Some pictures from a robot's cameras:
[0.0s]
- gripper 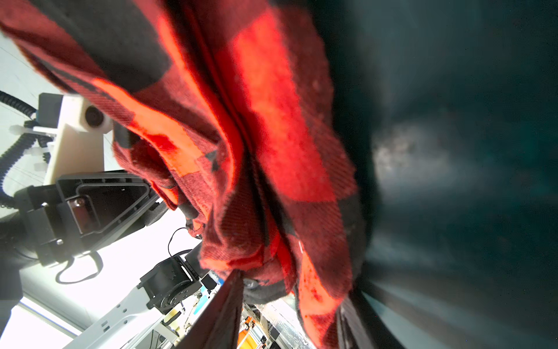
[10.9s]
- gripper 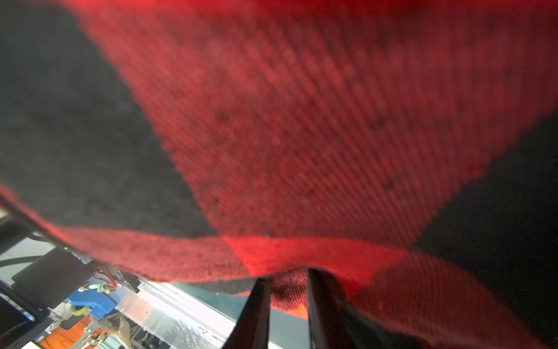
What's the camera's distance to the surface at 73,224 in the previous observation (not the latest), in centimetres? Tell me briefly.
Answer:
Roughly 16.5 cm from the viewpoint.
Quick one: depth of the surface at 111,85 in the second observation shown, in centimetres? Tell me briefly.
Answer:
Roughly 4.6 cm from the viewpoint.
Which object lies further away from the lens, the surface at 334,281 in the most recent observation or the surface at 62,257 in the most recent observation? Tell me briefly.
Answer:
The surface at 62,257 in the most recent observation is the farther one.
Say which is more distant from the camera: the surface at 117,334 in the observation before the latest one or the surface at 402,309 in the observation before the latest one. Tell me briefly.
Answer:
The surface at 117,334 in the observation before the latest one is farther.
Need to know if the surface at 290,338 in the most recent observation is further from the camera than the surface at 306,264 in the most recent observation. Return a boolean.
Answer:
true
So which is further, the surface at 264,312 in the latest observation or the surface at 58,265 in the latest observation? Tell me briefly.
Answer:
The surface at 58,265 in the latest observation, it's more distant.
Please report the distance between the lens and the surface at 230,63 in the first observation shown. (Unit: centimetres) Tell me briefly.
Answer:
Somewhere near 4.7 cm.
